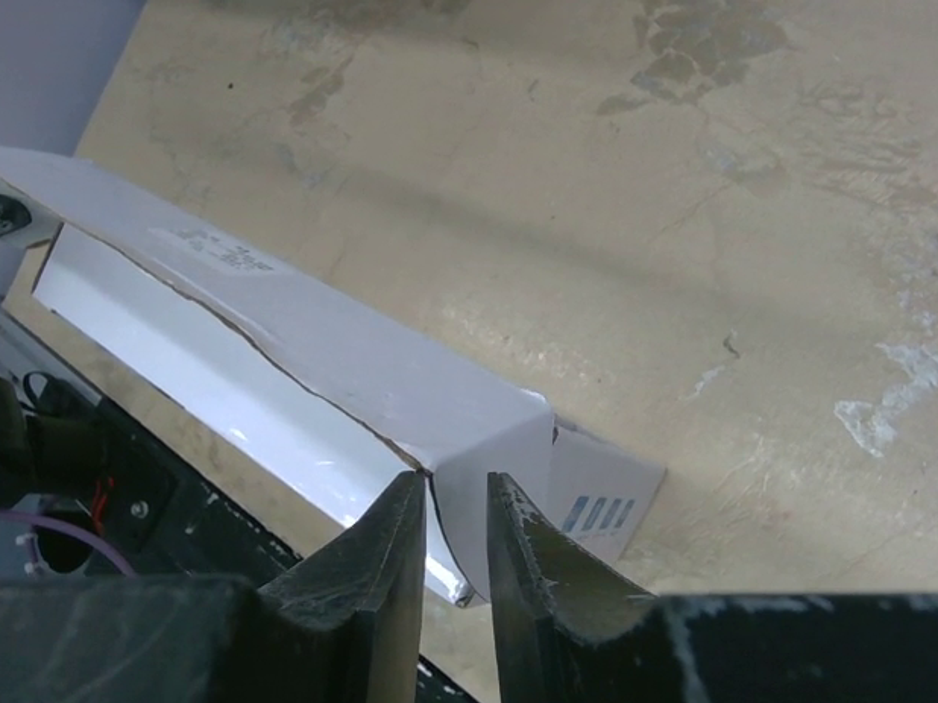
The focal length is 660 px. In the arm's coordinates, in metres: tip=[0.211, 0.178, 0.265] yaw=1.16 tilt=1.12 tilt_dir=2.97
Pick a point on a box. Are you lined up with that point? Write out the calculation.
Box: pixel (339, 395)
Spot straight below the gripper: (659, 519)
Offset right in the image ≈ -0.036 m
Offset up in the image ≈ 0.026 m
Image right, in the arm's axes = (cos(yaw), sin(yaw)) = (cos(1.16), sin(1.16)) = (0.399, 0.917)
Image up, in the arm's axes = (-sin(yaw), cos(yaw)) = (-0.917, 0.399)
Move = offset right × image right + offset up × image up = -0.036 × (0.399, 0.917) + 0.026 × (-0.917, 0.399) = (-0.038, -0.023) m
Target = tip + move = (0.211, 0.178) + (-0.038, -0.023) = (0.173, 0.155) m
Length of the move = √((-0.038)² + (-0.023)²) = 0.044 m
Lined up (within 0.02 m)? 0.044 ≥ 0.02, so no
